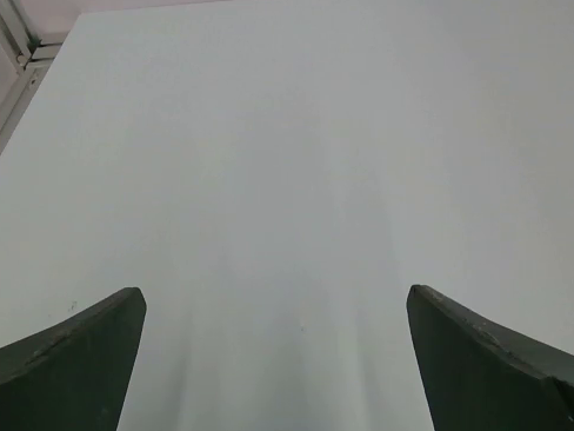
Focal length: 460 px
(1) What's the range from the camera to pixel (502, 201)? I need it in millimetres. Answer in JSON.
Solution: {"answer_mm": 297}
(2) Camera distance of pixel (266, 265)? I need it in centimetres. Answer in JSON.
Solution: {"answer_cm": 28.0}
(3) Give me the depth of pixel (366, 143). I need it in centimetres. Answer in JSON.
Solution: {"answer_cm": 34.4}
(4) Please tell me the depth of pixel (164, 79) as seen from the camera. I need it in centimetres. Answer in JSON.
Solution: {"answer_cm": 42.1}
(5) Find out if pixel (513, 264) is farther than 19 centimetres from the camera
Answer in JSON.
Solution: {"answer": true}
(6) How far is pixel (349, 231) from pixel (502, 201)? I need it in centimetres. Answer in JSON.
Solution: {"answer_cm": 10.1}
